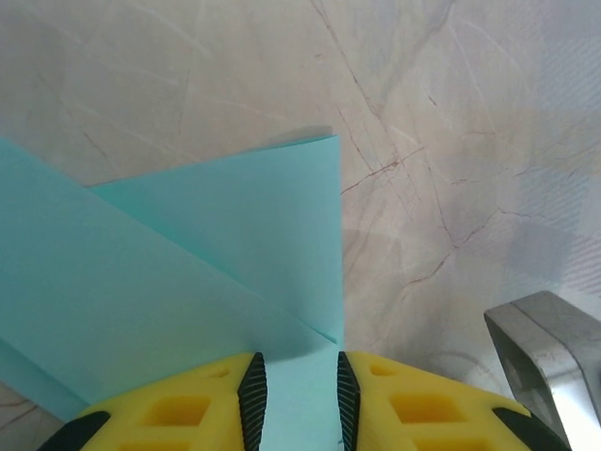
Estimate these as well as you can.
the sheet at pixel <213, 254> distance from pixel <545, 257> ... 23cm
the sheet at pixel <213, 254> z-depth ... 8cm
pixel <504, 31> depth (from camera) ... 13cm
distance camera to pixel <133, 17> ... 6cm
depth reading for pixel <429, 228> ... 13cm
